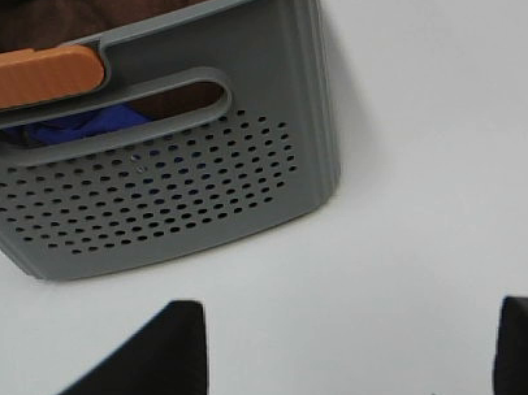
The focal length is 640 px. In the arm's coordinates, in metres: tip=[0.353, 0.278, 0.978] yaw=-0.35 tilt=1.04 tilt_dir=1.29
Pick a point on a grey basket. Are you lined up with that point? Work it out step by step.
Grey basket: pixel (194, 170)
Where the gripper would land if lowered straight down: below the image
Gap right in the image ≈ -0.105 m
Gap up in the image ≈ 0.185 m
Image right, in the arm's axes = (cos(yaw), sin(yaw)) = (cos(-0.35), sin(-0.35)) = (0.939, -0.343)
Image up, in the arm's axes = (-sin(yaw), cos(yaw)) = (0.343, 0.939)
Move = gap right × image right + gap up × image up = -0.105 × (0.939, -0.343) + 0.185 × (0.343, 0.939) = (-0.035, 0.210) m
Target = tip + move = (0.353, 0.278) + (-0.035, 0.210) = (0.318, 0.488) m
Length of the move = √((-0.035)² + 0.210²) = 0.213 m
Lined up (within 0.02 m)? 0.213 ≥ 0.02, so no
